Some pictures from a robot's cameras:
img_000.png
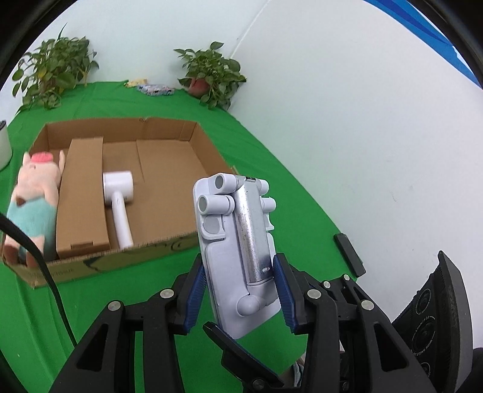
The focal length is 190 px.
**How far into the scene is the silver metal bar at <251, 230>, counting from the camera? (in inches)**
4.6 inches

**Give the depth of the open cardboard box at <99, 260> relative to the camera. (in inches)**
7.1 inches

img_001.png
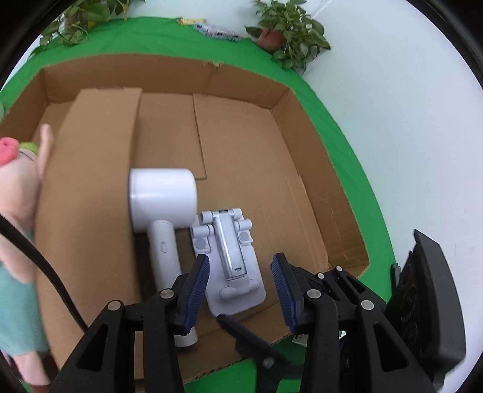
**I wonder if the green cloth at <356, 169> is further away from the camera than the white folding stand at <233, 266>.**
yes

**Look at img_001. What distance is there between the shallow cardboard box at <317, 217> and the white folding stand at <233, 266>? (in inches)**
7.6 inches

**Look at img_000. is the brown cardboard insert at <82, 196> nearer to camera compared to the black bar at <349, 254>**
yes

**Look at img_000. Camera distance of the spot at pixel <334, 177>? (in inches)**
26.4 inches

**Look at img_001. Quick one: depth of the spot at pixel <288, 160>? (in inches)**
12.8 inches

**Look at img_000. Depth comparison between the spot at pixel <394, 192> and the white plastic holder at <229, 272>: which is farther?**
the spot at pixel <394, 192>

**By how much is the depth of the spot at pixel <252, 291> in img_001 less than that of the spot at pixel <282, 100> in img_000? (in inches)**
23.5 inches

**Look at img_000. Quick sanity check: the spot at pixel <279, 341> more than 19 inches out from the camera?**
no

